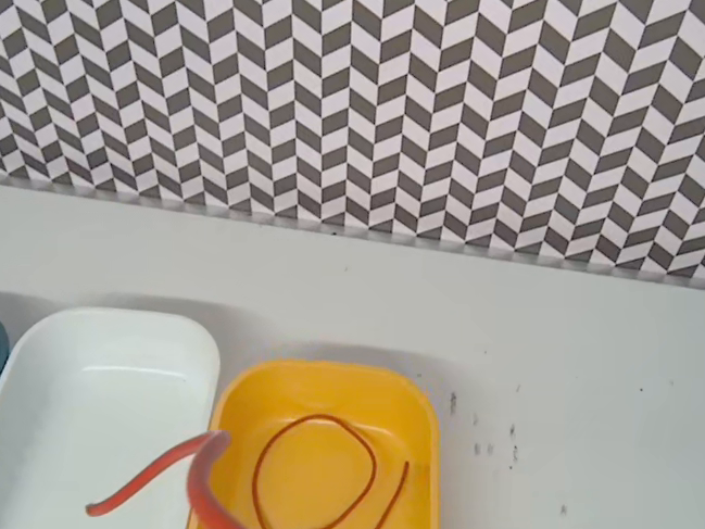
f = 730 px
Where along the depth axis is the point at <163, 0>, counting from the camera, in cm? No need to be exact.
59 centimeters
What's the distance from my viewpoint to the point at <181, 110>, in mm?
664 millimeters
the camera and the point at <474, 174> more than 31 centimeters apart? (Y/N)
Y
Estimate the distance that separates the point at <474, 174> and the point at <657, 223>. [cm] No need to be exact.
17 centimeters
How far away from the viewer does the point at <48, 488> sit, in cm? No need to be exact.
57 centimeters
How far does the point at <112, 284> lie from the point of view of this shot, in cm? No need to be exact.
70 centimeters
